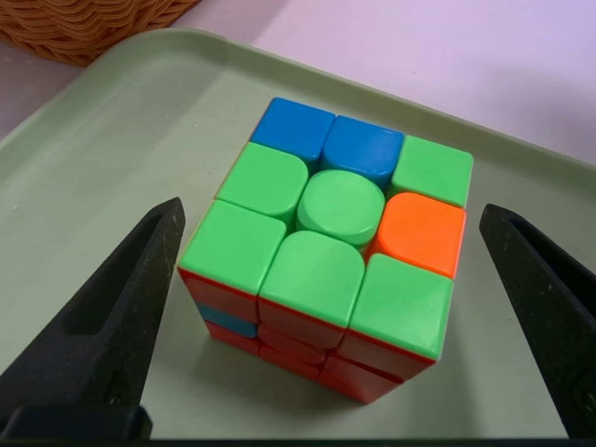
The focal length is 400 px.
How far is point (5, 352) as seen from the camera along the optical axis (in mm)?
125

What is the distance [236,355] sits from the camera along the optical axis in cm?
12.8

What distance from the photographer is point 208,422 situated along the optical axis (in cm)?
11.7

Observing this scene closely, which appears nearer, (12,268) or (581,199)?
(12,268)

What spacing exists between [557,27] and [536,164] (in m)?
0.128

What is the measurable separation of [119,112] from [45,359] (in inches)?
5.52

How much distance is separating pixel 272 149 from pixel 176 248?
40mm

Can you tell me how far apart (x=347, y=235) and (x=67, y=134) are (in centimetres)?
14.5

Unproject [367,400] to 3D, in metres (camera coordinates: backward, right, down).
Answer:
(-0.115, 0.020, 0.051)

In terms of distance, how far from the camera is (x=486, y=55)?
0.220 metres

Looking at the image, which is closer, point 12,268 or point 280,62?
point 12,268

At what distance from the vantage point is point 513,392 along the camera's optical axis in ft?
0.411

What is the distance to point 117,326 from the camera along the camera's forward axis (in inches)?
2.93

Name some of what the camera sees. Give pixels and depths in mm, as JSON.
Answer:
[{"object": "puzzle cube", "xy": [332, 241], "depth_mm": 85}]

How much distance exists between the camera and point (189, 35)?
193 mm

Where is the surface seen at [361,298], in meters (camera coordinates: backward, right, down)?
(-0.079, 0.013, 0.015)

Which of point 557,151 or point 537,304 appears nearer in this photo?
point 537,304

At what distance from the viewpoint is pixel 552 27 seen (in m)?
0.238
